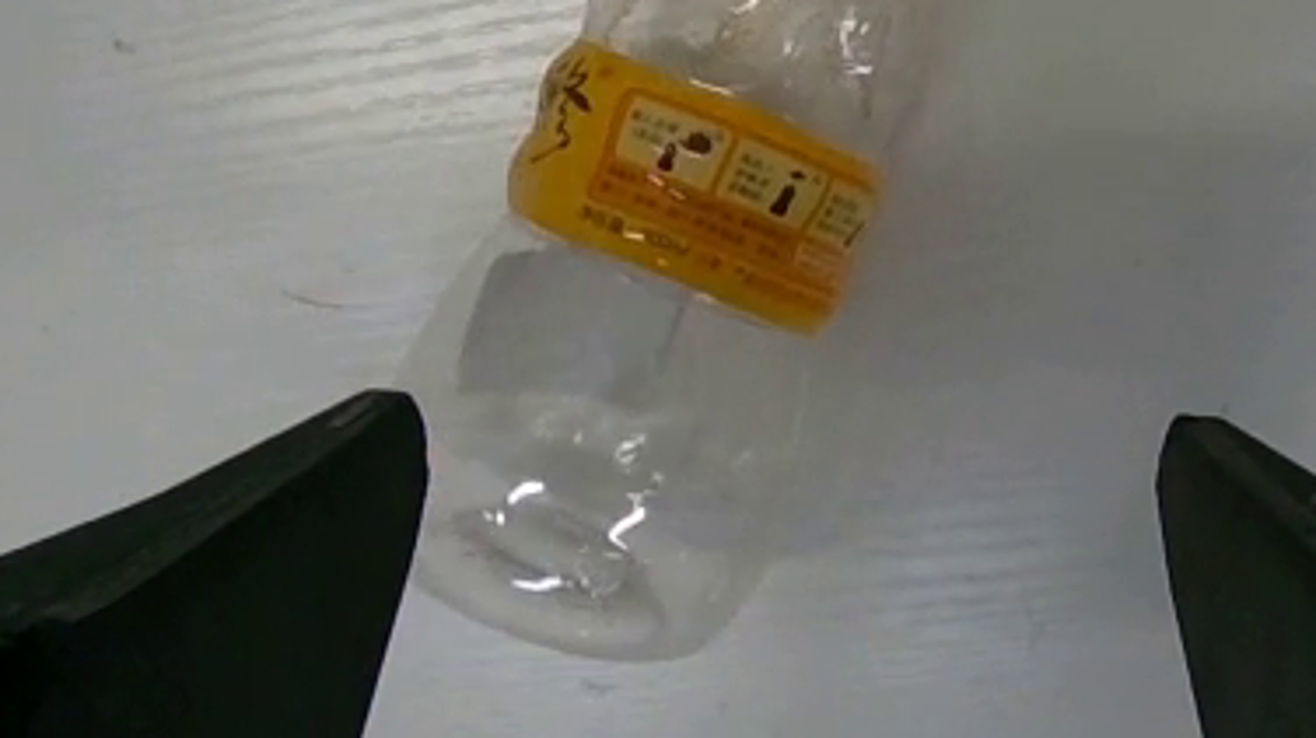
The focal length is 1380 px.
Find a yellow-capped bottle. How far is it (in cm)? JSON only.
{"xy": [610, 372], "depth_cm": 25.7}
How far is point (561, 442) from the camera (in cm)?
26.0
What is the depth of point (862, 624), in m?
0.266
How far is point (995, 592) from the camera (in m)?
0.264
